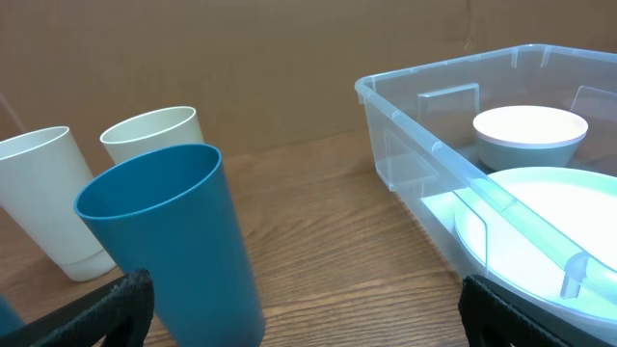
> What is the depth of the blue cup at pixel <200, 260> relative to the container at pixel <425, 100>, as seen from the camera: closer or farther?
Closer
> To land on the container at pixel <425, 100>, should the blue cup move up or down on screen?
Up
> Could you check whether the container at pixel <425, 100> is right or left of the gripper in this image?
Right
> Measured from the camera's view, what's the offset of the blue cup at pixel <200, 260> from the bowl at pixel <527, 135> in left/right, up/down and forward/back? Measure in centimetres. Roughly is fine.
Left 33 cm, then down 10 cm, then back 18 cm
